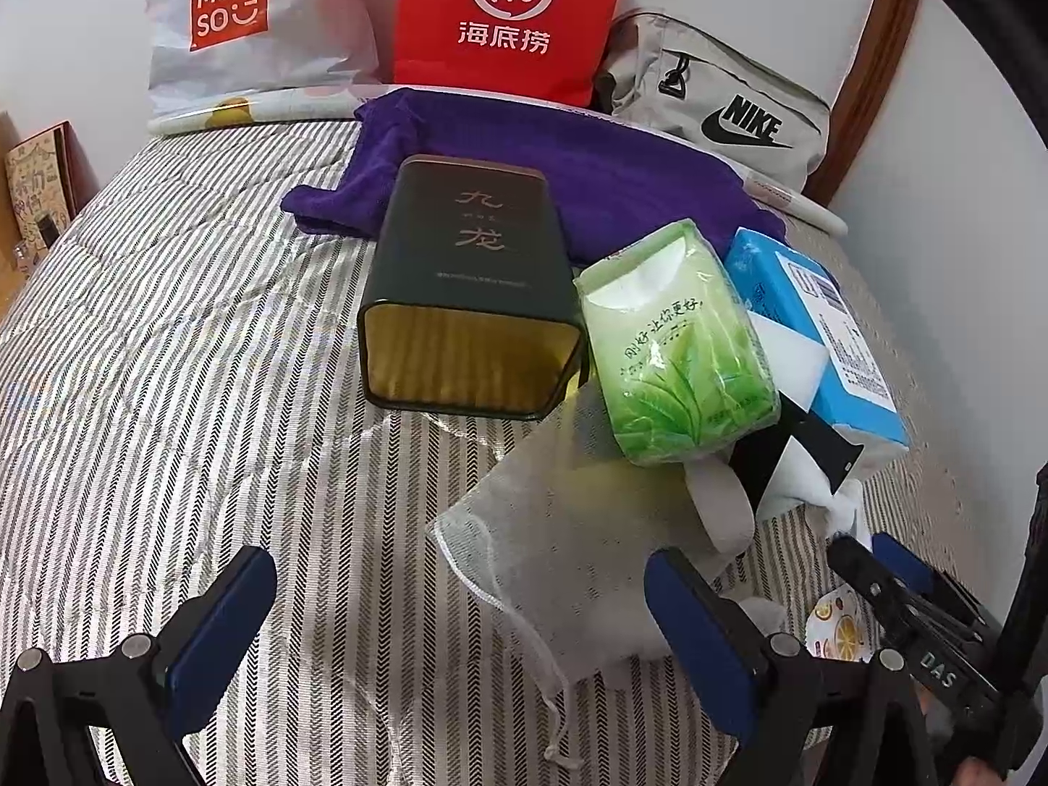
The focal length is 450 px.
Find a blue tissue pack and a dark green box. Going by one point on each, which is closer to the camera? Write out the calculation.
Blue tissue pack: at (780, 281), depth ≈ 20.2 cm
Dark green box: at (470, 314), depth ≈ 14.3 cm
Comparison: 14.3 < 20.2
Closer to the camera: dark green box
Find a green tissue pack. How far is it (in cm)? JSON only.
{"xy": [679, 360], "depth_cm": 12.7}
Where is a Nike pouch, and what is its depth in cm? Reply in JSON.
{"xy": [664, 76], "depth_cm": 35.5}
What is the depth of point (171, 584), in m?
0.138
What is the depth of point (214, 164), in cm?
29.7
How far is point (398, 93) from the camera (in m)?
0.315
